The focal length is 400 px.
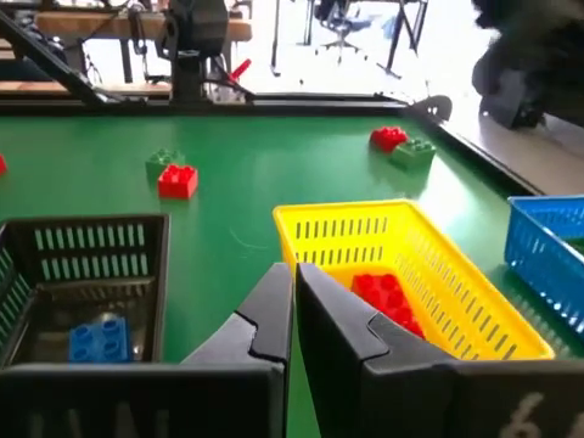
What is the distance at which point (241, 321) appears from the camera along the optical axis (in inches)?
2.80

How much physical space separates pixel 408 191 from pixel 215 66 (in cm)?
36.0

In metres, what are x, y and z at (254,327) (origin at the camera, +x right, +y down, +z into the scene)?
(-0.007, 0.019, 0.069)

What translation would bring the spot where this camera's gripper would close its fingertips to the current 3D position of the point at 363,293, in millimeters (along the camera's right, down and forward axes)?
(45, 32, 166)

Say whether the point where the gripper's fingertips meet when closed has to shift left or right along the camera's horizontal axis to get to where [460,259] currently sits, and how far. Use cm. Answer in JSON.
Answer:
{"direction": "right", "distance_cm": 10.3}

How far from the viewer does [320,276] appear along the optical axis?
0.311 feet

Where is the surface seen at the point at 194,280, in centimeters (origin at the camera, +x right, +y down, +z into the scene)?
(-7.5, 4.7, 30.0)

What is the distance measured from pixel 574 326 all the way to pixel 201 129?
1.523 ft

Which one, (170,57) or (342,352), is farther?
(170,57)

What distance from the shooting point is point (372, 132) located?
0.557 meters

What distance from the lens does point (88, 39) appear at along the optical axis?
4.693 feet

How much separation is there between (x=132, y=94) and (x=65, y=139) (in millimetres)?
154

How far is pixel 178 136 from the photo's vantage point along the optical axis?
0.526 metres

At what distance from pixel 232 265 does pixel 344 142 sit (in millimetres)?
298

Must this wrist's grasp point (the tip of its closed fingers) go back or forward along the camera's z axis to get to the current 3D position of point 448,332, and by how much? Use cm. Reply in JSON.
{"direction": "forward", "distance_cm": 15.3}

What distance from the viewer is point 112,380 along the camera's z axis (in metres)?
0.034

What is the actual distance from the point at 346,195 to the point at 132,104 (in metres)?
0.356

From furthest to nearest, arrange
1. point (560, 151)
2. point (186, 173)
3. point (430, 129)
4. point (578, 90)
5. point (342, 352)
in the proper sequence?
point (560, 151), point (430, 129), point (186, 173), point (578, 90), point (342, 352)

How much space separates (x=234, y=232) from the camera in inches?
14.00

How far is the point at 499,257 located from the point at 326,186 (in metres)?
0.179

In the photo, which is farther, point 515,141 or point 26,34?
point 515,141

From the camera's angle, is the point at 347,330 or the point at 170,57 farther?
the point at 170,57

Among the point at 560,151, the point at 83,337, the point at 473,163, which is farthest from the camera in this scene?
the point at 560,151

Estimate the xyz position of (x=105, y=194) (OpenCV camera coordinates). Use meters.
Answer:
(-0.189, -0.025, 0.391)

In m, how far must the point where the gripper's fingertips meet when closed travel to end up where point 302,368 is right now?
0.153

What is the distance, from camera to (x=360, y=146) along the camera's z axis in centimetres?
54.8

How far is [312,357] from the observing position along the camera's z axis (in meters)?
0.089
